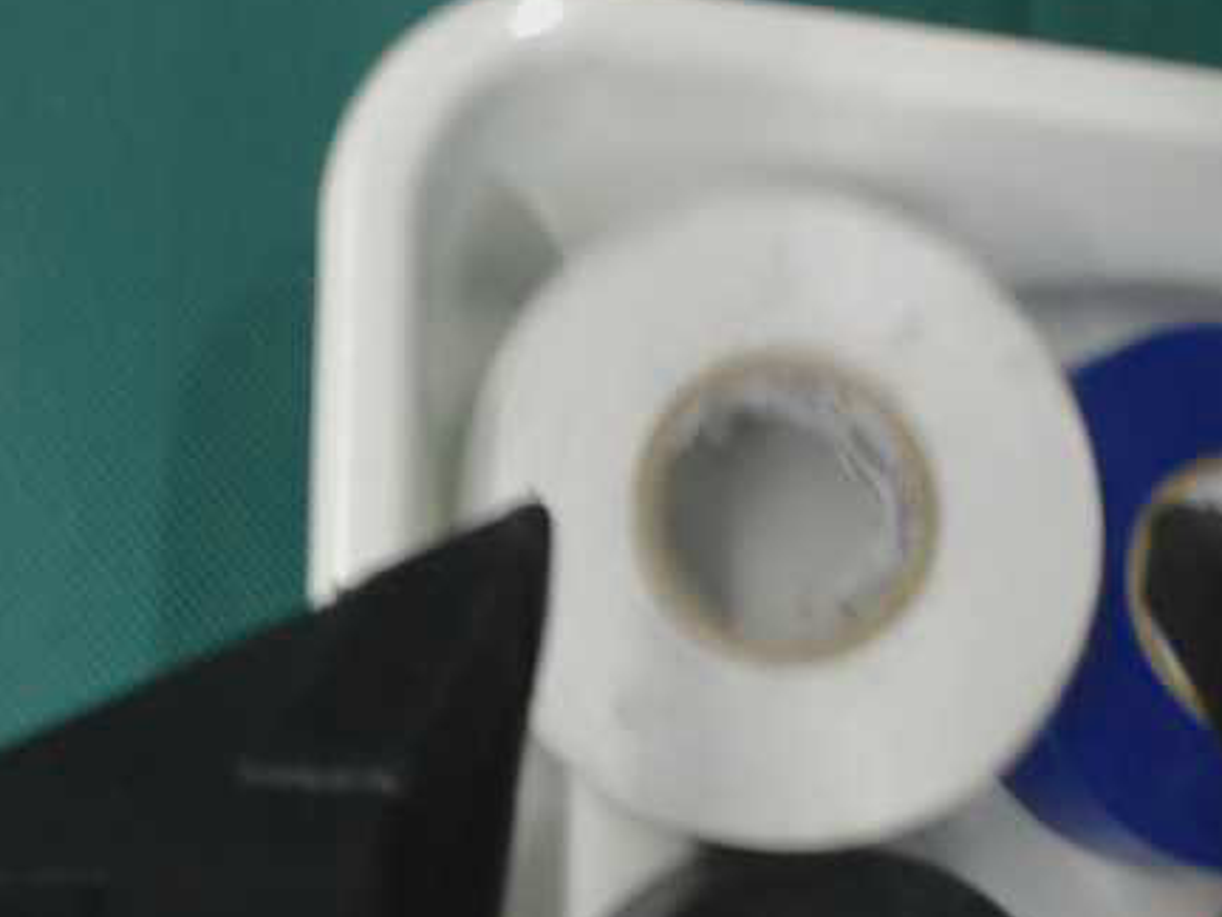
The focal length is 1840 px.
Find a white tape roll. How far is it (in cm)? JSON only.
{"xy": [711, 686], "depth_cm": 20.9}
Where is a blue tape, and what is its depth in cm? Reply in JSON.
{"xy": [1124, 771], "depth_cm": 23.6}
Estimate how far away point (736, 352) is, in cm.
21.7
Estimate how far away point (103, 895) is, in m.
0.080
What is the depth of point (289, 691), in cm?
10.2
